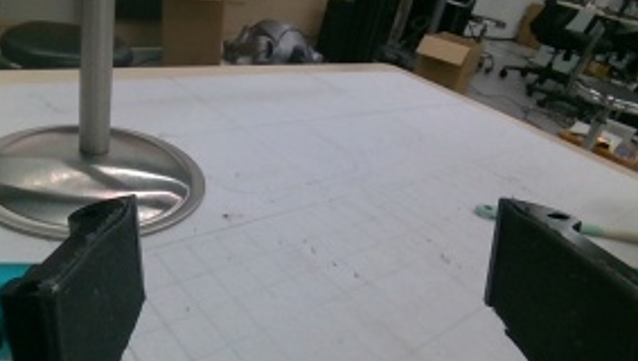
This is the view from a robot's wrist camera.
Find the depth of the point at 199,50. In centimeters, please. Around 233.9 cm.
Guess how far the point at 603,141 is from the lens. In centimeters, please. Roughly 276.4 cm from the viewpoint.
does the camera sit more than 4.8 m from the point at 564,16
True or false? false
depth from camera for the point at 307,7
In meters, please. Close to 3.311 m.
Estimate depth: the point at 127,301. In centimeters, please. The depth is 8.6 cm.
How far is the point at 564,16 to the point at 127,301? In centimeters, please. About 430.6 cm, straight-line.
